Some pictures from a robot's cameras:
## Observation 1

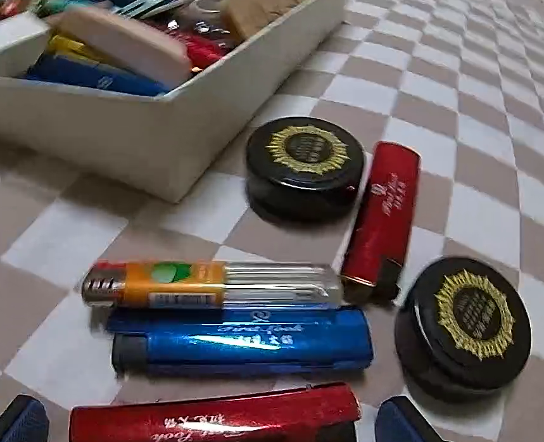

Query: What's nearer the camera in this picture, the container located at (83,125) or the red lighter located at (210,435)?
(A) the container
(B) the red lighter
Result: B
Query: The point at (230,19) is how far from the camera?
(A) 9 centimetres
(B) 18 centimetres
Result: B
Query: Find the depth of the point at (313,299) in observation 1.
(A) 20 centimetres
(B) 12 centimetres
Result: B
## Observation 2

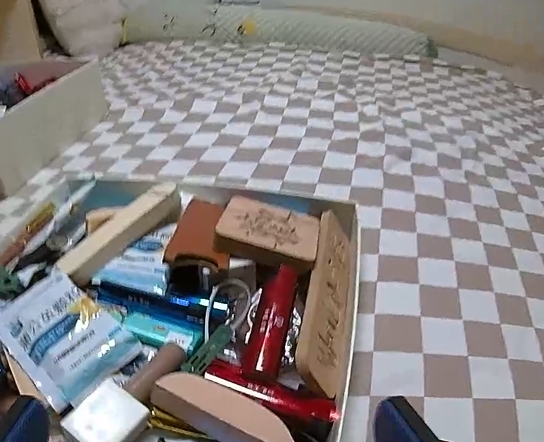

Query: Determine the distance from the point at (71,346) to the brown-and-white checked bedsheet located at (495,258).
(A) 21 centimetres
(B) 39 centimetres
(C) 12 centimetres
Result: B
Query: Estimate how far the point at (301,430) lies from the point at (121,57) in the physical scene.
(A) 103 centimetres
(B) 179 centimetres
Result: A
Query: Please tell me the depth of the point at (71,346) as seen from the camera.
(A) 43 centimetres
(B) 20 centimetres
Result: B
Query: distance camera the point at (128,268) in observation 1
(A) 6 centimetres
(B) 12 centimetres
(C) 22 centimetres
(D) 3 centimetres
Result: B
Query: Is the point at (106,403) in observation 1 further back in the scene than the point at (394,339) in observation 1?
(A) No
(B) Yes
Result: A
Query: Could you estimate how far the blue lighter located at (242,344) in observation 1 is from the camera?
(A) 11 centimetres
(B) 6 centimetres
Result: A
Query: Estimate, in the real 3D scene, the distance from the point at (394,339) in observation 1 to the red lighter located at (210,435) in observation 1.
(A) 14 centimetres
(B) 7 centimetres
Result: B
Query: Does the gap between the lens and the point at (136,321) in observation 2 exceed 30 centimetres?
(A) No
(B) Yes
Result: A
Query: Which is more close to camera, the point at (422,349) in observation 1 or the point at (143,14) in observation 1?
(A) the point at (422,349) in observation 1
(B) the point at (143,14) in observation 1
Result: A
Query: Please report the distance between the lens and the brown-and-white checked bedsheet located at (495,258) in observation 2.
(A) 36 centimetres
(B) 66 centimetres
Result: A
